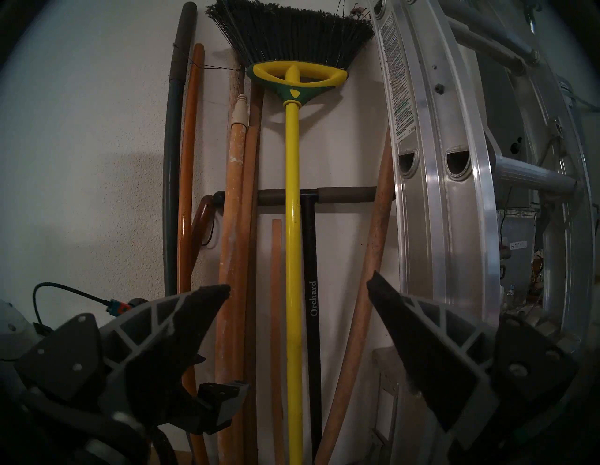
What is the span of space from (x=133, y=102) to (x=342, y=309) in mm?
684

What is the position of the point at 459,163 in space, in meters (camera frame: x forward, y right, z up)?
(0.243, 0.188, 0.074)

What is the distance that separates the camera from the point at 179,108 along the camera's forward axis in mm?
416

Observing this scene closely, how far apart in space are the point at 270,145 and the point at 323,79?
0.17m

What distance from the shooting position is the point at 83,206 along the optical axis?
439 mm

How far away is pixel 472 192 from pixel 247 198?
12.82 inches

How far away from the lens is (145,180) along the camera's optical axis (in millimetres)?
462

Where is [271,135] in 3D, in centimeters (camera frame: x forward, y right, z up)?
(50.0, -5.7, 20.5)

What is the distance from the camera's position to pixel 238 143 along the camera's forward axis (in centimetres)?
39.7

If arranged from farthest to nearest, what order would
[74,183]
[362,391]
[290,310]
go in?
[362,391], [74,183], [290,310]

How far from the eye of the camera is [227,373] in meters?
0.31

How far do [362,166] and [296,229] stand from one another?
0.28m

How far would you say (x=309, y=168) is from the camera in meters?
0.52

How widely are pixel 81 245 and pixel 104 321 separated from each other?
0.601 feet

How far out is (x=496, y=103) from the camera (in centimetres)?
60.9

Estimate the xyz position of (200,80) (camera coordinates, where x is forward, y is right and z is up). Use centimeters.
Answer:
(46.1, -21.3, 32.4)

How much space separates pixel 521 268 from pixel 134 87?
136.8 cm

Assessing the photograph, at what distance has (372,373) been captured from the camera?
55.8cm

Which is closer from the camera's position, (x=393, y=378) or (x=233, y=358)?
(x=233, y=358)

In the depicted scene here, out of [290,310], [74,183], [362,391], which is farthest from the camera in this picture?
[362,391]

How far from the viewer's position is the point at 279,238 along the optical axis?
498 millimetres

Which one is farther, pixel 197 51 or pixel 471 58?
pixel 471 58

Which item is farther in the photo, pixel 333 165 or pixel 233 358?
pixel 333 165
